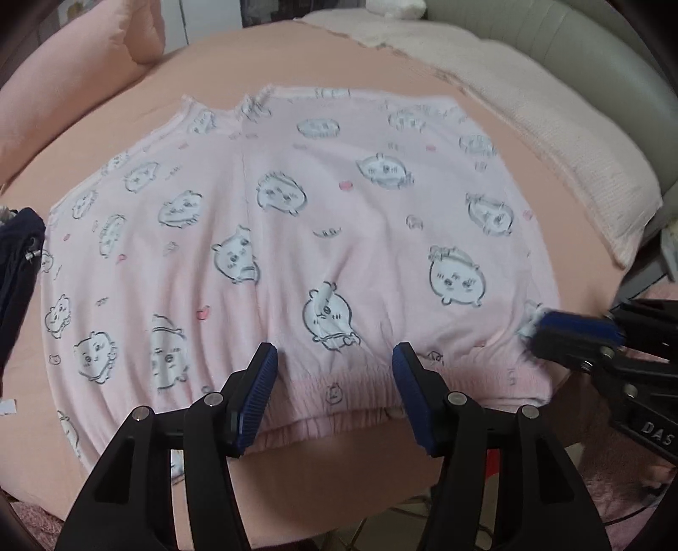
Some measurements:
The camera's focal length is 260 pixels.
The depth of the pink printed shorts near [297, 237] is 16.8cm.
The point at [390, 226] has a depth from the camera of 18.2cm.
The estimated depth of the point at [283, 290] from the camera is 14.8cm.
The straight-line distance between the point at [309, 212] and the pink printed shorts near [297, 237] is 2.5cm.
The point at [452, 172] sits 22.6cm from the camera.
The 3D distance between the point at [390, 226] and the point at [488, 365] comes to 12.8cm.
